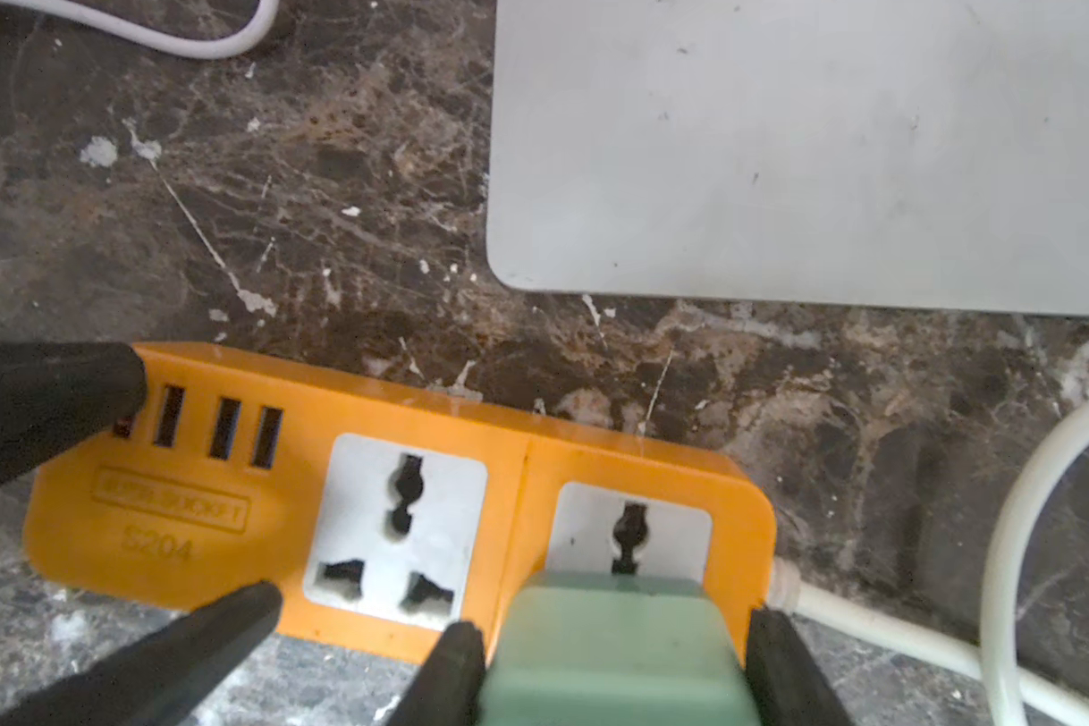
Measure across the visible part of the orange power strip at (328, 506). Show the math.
Physical span ≈ 14.5 cm
Edges: (70, 451), (761, 599)
Span in pixels = sqrt((761 - 70)^2 + (599 - 451)^2) = 707 px
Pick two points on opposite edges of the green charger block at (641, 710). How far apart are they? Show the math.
Physical span ≈ 3.7 cm
Edges: (479, 710), (755, 710)
Span in pixels = 755 - 479 = 276 px
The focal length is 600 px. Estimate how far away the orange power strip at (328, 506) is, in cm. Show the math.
Depth = focal length * physical span / span in pixels = 600 * 14.5 / 707 = 12.3 cm
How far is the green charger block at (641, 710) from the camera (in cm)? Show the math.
Depth = focal length * physical span / span in pixels = 600 * 3.7 / 276 = 8.0 cm
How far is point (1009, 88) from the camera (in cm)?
15.9
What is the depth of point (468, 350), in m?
0.16
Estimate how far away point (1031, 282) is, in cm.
15.8
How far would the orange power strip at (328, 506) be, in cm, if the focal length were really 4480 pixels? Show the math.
Depth = focal length * physical span / span in pixels = 4480 * 14.5 / 707 = 91.9 cm
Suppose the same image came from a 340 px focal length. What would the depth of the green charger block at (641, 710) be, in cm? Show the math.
Depth = focal length * physical span / span in pixels = 340 * 3.7 / 276 = 4.6 cm
